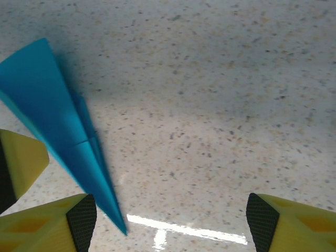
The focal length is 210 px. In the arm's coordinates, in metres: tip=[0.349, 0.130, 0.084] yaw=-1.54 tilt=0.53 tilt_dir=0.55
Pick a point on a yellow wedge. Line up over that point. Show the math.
Yellow wedge: pixel (18, 163)
Where the gripper would land: (198, 170)
Gap right in the picture ~ -0.078 m
Gap up in the picture ~ 0.017 m
Picture right, in the arm's axes = (cos(yaw), sin(yaw)) = (cos(-1.54), sin(-1.54)) = (0.031, -1.000)
Picture up, in the arm's axes = (-sin(yaw), cos(yaw)) = (1.000, 0.031)
Move = gap right * picture right + gap up * picture up = -0.078 * (0.031, -1.000) + 0.017 * (1.000, 0.031) = (0.015, 0.079) m
New position = tip + move = (0.349, 0.130) + (0.015, 0.079) = (0.364, 0.209) m
Length of the move = sqrt(0.015**2 + 0.079**2) = 0.080 m
Lined up before moving (within 0.02 m)? 0.080 >= 0.02, so no
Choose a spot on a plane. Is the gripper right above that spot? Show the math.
Plane: pixel (58, 121)
Where the gripper would land: (198, 170)
Gap right in the picture ~ -0.122 m
Gap up in the picture ~ 0.042 m
Picture right, in the arm's axes = (cos(yaw), sin(yaw)) = (cos(-1.54), sin(-1.54)) = (0.031, -1.000)
Picture up, in the arm's axes = (-sin(yaw), cos(yaw)) = (1.000, 0.031)
Move = gap right * picture right + gap up * picture up = -0.122 * (0.031, -1.000) + 0.042 * (1.000, 0.031) = (0.038, 0.123) m
New position = tip + move = (0.349, 0.130) + (0.038, 0.123) = (0.387, 0.253) m
Length of the move = sqrt(0.038**2 + 0.123**2) = 0.129 m
Lined up (within 0.02 m)? 0.129 >= 0.02, so no
